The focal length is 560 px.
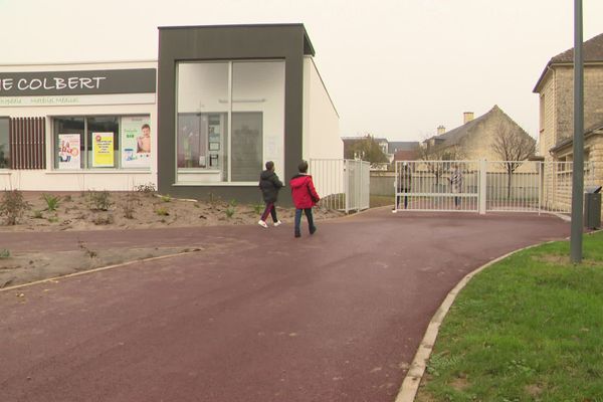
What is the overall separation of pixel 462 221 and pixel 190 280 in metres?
10.1

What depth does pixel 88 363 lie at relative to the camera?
4570 millimetres

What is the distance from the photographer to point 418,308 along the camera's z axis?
6172 millimetres

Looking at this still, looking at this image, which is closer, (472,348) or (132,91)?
(472,348)

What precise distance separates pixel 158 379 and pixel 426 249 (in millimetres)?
6898

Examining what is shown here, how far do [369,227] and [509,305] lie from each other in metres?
7.92

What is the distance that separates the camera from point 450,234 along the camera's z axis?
1250 cm

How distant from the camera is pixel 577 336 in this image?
4.67 metres

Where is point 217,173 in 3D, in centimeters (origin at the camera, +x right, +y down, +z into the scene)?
(-271, -89, 1809)

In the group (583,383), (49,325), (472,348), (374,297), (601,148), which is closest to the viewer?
(583,383)

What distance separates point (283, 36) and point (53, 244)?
9.87 meters

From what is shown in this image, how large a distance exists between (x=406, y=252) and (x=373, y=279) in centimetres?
238

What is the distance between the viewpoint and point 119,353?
4.80 m

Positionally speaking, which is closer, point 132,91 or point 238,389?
point 238,389

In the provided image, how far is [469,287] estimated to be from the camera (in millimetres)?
6660

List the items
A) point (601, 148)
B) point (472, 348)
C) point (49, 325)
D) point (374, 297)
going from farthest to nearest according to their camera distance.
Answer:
point (601, 148), point (374, 297), point (49, 325), point (472, 348)

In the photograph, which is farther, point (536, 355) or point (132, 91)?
point (132, 91)

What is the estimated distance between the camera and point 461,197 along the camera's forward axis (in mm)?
18703

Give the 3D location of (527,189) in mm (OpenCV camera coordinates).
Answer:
(7639, -391, 19000)

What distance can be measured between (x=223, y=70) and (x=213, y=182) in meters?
3.66

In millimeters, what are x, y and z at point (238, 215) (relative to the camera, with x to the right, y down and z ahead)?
(-1716, 398, 15328)

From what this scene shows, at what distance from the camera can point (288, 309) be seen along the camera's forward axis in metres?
6.15

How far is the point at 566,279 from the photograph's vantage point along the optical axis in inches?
265
